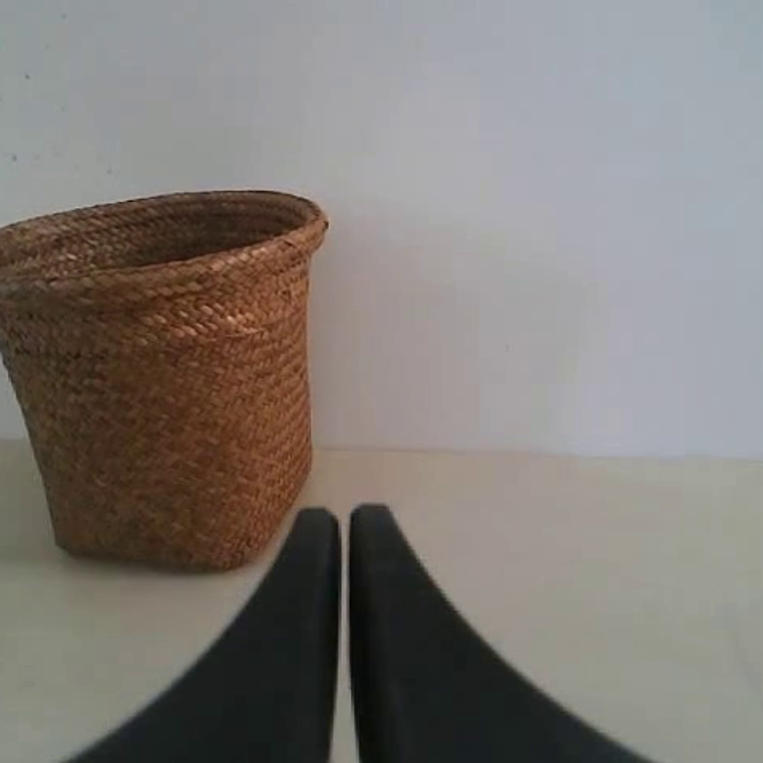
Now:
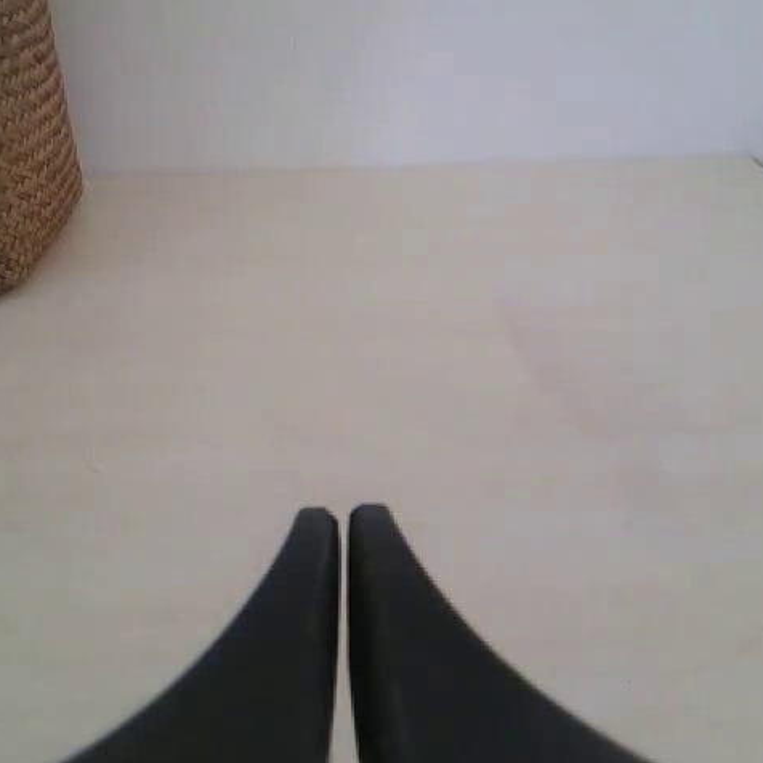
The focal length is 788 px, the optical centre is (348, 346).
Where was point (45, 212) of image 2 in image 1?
[284, 494]
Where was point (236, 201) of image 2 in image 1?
[447, 482]
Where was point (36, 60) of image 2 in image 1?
[293, 370]
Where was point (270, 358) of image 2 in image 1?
hidden
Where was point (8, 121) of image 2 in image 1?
[267, 421]
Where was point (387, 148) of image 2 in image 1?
[594, 437]
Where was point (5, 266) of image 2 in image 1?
[246, 543]
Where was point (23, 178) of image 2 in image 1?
[271, 467]
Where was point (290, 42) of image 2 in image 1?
[505, 345]
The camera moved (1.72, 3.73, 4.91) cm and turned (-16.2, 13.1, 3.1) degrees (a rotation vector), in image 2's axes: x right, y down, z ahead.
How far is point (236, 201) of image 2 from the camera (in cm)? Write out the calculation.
Same point in image 1: (447, 482)
Lens distortion: small
Without the rotation = (447, 482) rotated by (16.2, -13.1, -3.1) degrees = (266, 256)
Parallax in y = 256 - 201 = 55 px
Pixels from centre = 256 - 346 = -90 px
Depth = (focal length · move down - pixels from centre · move ahead) / parallax = (788 · 3.73 - (-90) · 4.91) / 55 = (2939.24 - (-441.9)) / 55 = 3381.14 / 55 = 61.5 cm
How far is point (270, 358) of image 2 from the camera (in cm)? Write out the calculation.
Same point in image 1: hidden, so can't triangulate
Estimated depth ≈ 44.9 cm
